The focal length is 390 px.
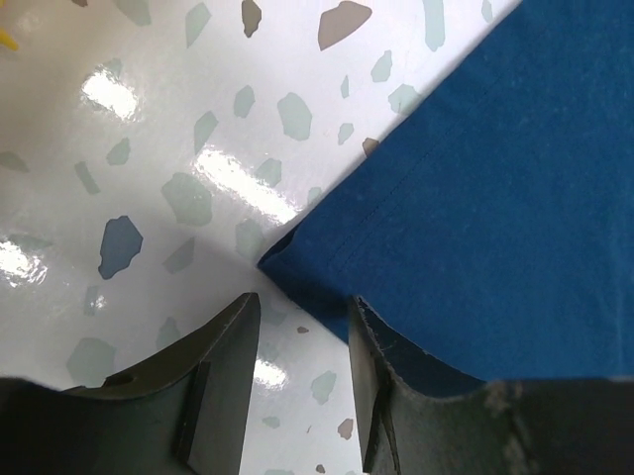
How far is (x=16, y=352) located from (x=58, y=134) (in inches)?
2.78

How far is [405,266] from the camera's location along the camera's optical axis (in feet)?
0.579

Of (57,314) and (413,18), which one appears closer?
(57,314)

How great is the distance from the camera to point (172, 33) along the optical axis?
12.5cm

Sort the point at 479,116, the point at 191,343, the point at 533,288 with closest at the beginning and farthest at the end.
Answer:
the point at 191,343 → the point at 479,116 → the point at 533,288

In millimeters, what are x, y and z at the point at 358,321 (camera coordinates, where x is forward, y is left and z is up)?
(116, -10, -24)

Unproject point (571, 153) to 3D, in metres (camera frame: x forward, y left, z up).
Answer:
(0.212, -0.137, 0.048)

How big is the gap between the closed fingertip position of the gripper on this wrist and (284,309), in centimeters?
1.3

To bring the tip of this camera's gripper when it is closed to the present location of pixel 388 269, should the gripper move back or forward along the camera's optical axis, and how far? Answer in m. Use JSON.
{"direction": "forward", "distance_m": 0.025}

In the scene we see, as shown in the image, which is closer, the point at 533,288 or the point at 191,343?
the point at 191,343

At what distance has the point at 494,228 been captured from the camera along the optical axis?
0.197 m

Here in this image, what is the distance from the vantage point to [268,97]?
0.141 meters

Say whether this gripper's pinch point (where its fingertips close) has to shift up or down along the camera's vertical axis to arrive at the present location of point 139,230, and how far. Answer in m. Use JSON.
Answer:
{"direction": "up", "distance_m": 0.028}

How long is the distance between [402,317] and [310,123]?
0.317 ft

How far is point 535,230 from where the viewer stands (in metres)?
0.210

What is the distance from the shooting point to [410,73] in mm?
164

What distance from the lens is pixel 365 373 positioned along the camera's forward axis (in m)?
0.092

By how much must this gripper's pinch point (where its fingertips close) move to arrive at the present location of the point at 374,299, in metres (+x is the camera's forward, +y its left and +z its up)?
(0.024, -0.031, -0.002)

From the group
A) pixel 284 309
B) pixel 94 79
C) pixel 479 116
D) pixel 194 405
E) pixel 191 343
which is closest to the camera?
pixel 194 405

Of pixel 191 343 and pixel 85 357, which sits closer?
pixel 191 343

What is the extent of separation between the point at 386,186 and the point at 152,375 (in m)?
0.120

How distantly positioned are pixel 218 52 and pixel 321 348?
0.402 ft

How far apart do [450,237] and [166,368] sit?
0.470ft

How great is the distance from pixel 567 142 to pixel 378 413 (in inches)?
7.98

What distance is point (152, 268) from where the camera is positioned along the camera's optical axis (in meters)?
0.134

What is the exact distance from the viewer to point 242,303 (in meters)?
0.130

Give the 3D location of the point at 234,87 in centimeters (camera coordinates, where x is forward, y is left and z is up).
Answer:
(13.6, 3.1, 5.4)
